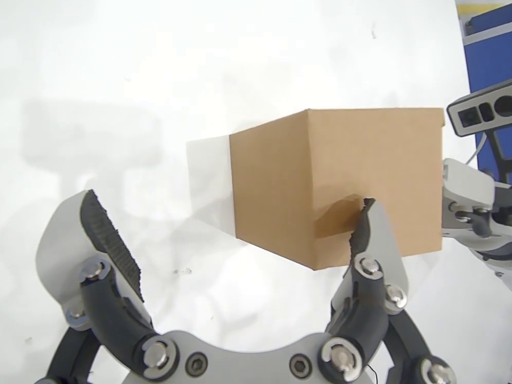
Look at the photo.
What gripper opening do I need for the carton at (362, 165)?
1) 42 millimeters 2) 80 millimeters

2

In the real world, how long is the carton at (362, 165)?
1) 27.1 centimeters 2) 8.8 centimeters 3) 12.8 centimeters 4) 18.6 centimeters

3

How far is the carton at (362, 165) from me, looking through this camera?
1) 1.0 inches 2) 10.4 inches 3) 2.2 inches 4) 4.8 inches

4

